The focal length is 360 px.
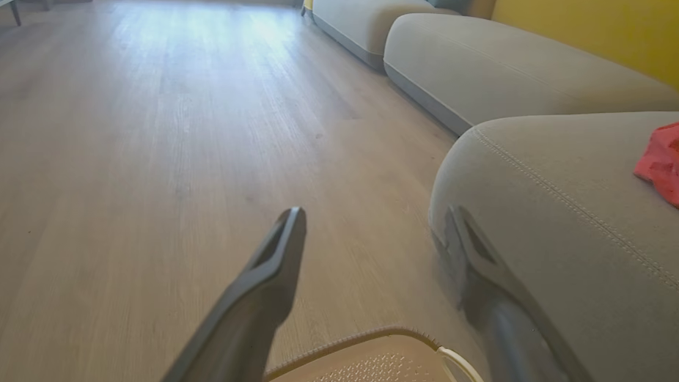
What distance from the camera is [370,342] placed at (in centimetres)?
48.4

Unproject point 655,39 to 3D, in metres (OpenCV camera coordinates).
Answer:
(1.066, -0.512, 1.043)

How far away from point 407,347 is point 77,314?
0.56m

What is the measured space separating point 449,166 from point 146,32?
210.2 centimetres

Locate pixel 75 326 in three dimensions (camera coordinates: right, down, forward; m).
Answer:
(-0.432, 0.223, 0.643)

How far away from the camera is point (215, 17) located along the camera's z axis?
2560mm

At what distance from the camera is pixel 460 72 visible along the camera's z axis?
121.5cm

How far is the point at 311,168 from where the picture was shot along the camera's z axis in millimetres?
1083

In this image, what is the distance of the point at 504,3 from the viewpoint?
165.9 cm

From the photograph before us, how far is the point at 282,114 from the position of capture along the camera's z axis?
137.9 centimetres

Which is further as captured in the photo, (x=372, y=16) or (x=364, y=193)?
(x=372, y=16)

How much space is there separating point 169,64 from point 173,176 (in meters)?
0.94

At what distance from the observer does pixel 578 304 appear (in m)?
0.42

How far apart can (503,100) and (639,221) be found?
2.429 feet

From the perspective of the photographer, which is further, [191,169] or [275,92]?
[275,92]

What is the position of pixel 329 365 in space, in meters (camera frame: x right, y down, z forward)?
(-0.012, 0.225, 0.477)

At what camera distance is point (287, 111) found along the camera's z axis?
4.565ft

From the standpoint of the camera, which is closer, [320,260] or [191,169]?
[320,260]

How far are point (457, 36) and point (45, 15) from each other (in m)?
2.42

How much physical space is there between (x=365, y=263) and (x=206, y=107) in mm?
909

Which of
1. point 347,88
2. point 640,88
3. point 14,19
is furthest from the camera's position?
point 14,19

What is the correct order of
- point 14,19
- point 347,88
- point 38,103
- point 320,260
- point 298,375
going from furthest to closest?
point 14,19
point 347,88
point 38,103
point 320,260
point 298,375

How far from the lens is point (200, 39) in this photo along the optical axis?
2.09m
